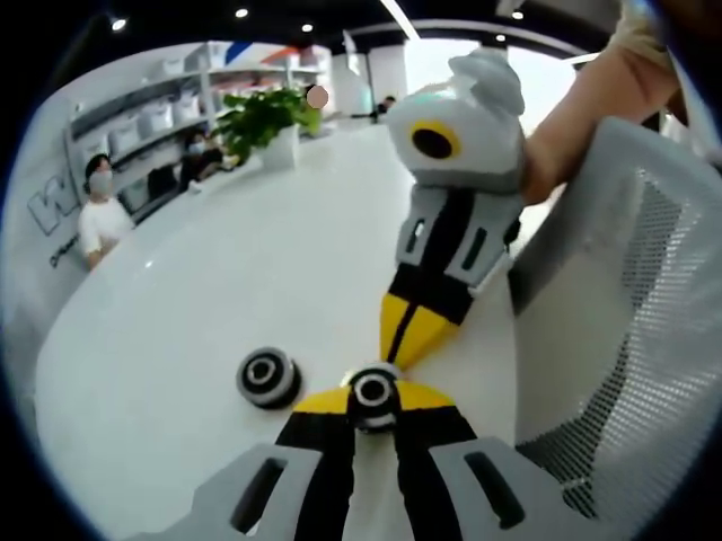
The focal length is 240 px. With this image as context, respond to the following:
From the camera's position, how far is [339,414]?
0.277 feet

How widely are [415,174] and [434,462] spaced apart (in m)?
0.15

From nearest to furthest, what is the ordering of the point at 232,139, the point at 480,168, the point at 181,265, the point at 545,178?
the point at 480,168
the point at 545,178
the point at 181,265
the point at 232,139

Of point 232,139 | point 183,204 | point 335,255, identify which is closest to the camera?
point 335,255

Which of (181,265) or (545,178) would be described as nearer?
(545,178)

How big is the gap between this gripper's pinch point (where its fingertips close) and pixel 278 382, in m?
0.06

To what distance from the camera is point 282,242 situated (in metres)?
0.30

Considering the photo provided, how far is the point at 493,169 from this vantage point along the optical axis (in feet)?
0.34

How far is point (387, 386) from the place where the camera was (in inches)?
4.54

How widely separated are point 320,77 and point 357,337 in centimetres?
489.4

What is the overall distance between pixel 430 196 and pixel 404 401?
12.9 centimetres

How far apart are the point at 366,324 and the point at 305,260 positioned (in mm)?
115

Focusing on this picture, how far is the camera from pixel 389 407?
0.11 m

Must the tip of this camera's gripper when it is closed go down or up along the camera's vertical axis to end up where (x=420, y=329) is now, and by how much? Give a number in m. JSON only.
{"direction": "up", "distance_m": 0.029}

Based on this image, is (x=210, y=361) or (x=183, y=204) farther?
(x=183, y=204)

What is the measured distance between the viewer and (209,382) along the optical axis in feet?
0.48

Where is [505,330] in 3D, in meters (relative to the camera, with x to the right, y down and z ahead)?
(0.106, 0.042, 0.160)

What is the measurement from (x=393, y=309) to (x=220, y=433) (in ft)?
0.49

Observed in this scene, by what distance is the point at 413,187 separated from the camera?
0.547 ft

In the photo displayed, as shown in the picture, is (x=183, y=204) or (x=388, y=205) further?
(x=183, y=204)

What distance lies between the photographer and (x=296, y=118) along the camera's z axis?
1.909ft

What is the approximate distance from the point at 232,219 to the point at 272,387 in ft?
1.28

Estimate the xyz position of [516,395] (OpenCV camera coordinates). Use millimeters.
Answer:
(96, 77, 121)

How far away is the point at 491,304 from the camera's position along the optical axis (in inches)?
7.16

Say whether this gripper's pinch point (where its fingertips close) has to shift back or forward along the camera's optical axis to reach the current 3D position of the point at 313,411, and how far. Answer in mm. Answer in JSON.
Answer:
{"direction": "back", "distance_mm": 30}

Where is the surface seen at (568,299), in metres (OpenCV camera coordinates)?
(0.173, 0.020, 0.154)

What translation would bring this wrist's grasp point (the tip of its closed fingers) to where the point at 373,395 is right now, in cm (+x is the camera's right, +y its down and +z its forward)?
(-0.1, 0.5, 0.2)
